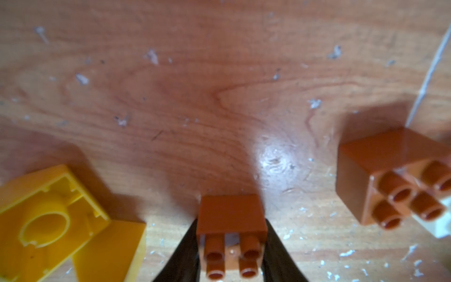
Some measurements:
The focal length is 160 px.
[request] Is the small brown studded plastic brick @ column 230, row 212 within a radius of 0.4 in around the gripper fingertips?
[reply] No.
